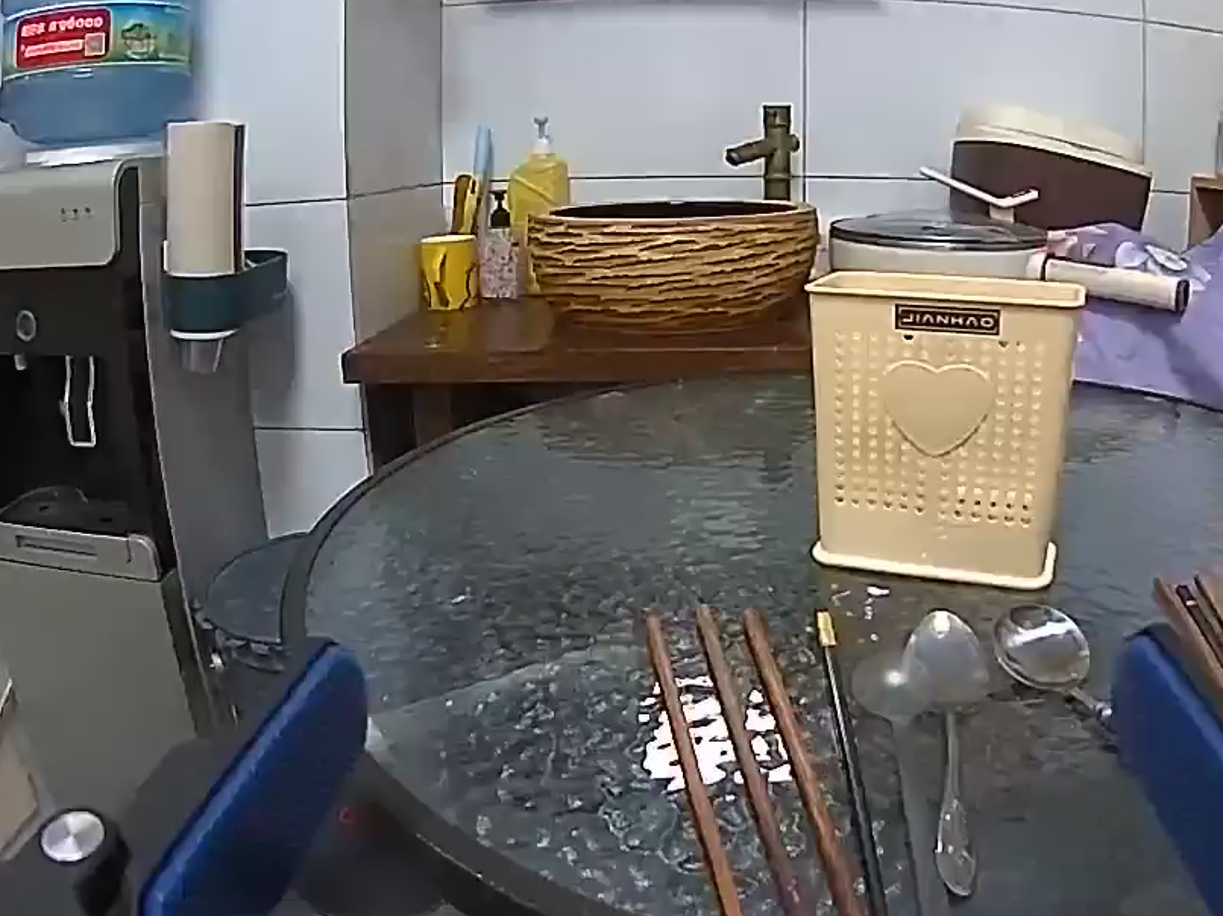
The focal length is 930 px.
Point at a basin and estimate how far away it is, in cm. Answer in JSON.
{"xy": [669, 258], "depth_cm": 108.9}
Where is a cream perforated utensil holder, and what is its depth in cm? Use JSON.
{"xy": [946, 420], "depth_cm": 47.5}
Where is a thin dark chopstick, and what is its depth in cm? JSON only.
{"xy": [847, 743], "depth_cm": 35.5}
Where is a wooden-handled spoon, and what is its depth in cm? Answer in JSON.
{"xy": [1049, 655], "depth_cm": 38.7}
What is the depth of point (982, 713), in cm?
37.2
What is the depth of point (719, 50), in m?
1.45
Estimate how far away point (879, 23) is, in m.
1.45
